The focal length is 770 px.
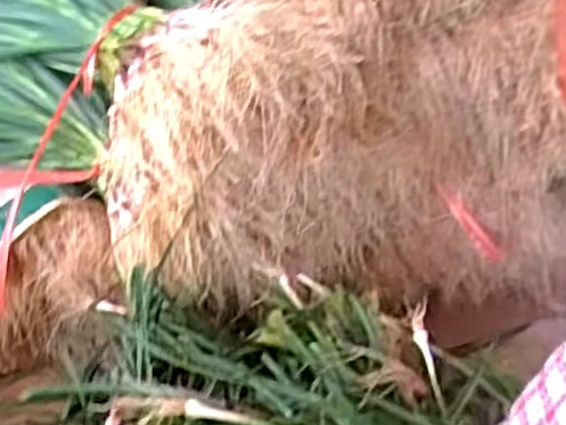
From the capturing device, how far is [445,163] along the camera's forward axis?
93.1 centimetres

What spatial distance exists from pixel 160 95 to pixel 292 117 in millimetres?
125

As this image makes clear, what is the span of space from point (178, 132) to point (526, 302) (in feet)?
1.979

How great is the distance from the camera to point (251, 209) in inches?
29.84

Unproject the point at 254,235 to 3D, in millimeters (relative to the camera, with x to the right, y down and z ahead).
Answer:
(-31, 22, 769)

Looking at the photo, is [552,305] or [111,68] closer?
[111,68]

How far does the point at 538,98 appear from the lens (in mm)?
927

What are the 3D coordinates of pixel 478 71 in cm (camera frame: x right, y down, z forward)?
(19.3, -14.9, 89.5)

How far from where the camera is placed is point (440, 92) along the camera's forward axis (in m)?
0.890

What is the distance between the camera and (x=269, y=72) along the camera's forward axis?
0.709 metres

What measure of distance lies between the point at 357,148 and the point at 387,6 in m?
0.141

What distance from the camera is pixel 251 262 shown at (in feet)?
2.529

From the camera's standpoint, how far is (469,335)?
107.2 cm

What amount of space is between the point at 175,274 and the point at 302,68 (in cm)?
22.4

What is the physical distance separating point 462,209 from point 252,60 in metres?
0.365

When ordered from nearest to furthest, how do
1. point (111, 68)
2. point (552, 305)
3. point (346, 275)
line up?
1. point (111, 68)
2. point (346, 275)
3. point (552, 305)

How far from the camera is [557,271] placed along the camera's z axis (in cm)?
109.8

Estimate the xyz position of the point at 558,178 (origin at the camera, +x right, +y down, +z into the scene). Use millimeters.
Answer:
(291, -38, 975)

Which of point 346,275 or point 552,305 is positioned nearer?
point 346,275

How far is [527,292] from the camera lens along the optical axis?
3.646 feet

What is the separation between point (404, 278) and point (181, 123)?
1.353 feet

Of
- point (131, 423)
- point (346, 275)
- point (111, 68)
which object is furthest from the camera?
point (346, 275)
